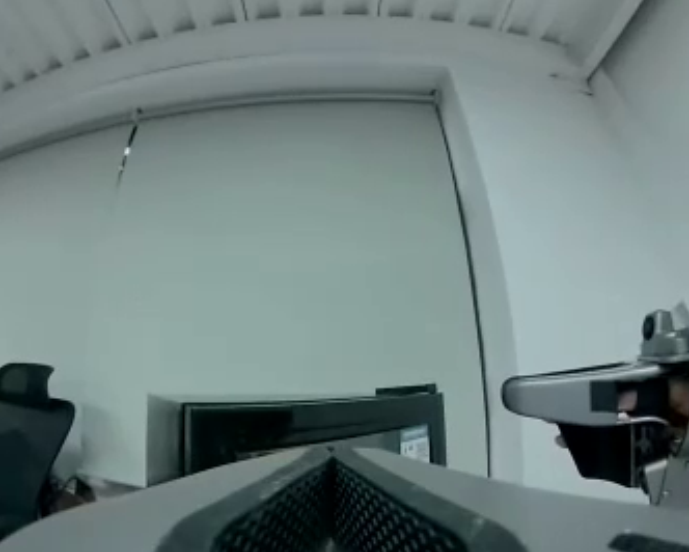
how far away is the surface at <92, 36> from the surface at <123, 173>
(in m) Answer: around 0.92 meters
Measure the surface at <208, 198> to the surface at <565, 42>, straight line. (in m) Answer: around 2.34 meters
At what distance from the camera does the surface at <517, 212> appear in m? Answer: around 1.23 meters
